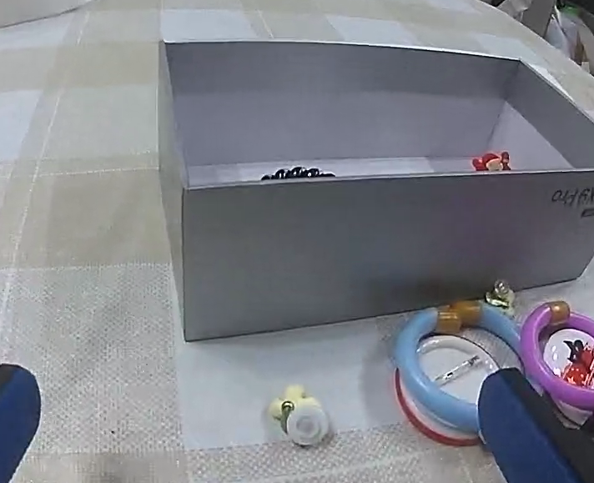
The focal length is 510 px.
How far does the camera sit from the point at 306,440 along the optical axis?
0.461 ft

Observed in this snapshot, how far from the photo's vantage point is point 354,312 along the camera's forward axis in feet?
0.579

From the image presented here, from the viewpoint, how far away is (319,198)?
134mm

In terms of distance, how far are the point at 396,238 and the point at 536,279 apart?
88 mm

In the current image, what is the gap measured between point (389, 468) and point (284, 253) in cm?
7.2

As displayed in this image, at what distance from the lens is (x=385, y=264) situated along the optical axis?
162 mm

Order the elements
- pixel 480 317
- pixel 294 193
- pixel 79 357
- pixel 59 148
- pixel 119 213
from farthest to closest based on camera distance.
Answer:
pixel 59 148 > pixel 119 213 > pixel 480 317 > pixel 79 357 > pixel 294 193

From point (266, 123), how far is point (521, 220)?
0.380ft

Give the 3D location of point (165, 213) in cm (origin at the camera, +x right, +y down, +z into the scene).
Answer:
(-5.2, -1.1, 19.8)

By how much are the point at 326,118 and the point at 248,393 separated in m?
0.132

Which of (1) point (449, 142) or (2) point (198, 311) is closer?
(2) point (198, 311)

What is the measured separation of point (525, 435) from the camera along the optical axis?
3.46 inches

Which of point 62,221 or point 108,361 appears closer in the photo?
point 108,361

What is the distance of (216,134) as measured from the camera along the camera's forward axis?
218 millimetres

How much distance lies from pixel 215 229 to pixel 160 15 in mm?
319

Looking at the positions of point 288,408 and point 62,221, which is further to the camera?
point 62,221

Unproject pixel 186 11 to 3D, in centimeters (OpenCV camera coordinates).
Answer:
(-8.9, -19.2, 39.0)

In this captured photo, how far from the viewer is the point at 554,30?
1.390 metres

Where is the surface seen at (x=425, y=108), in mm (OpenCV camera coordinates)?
(64, -65, 243)

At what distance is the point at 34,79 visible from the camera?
0.912ft

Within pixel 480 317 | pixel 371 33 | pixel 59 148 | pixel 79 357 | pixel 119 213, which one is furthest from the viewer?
pixel 371 33

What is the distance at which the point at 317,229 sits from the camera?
14.2 centimetres
